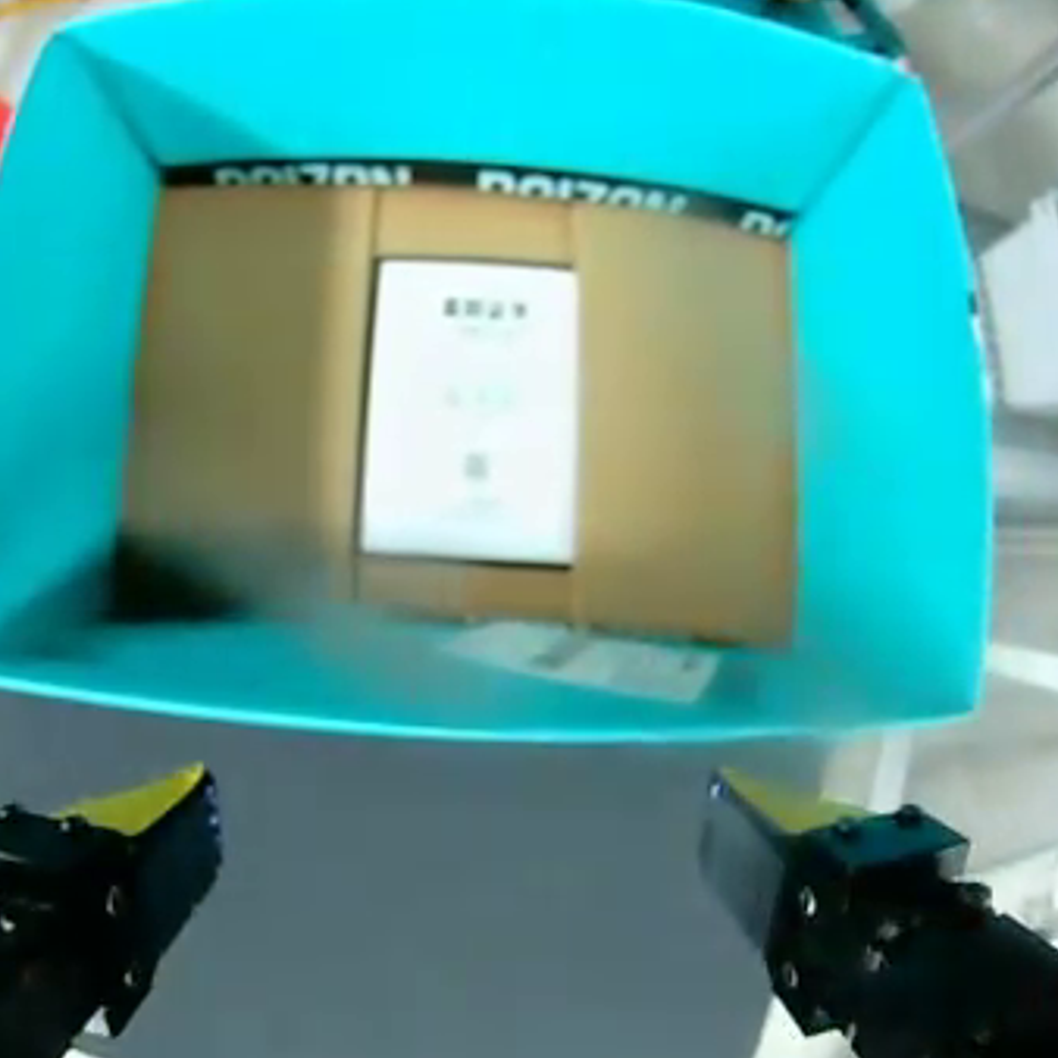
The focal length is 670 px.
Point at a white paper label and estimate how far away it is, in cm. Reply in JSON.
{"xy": [471, 405], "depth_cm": 34.8}
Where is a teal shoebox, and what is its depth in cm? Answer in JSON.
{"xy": [29, 374], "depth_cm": 24.0}
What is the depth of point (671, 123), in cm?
26.5
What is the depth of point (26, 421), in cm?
24.1
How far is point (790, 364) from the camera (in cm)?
34.5
